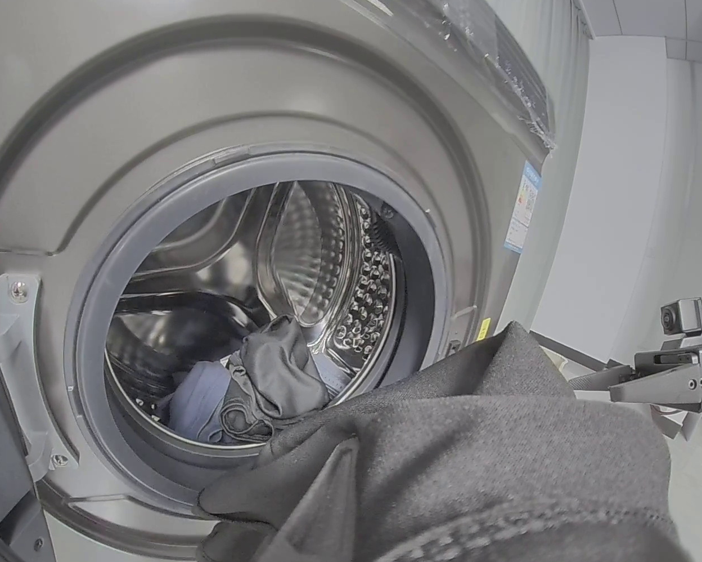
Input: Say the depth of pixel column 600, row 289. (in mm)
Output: Roughly 1823 millimeters from the viewpoint.
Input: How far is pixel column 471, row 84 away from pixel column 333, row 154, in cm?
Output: The distance is about 14.9 centimeters.
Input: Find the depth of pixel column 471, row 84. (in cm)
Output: 21.0 centimeters.
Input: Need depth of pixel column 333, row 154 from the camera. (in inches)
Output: Maybe 6.8 inches.
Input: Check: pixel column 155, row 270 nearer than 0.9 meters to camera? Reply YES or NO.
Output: YES.
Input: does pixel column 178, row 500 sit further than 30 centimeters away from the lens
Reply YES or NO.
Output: NO.
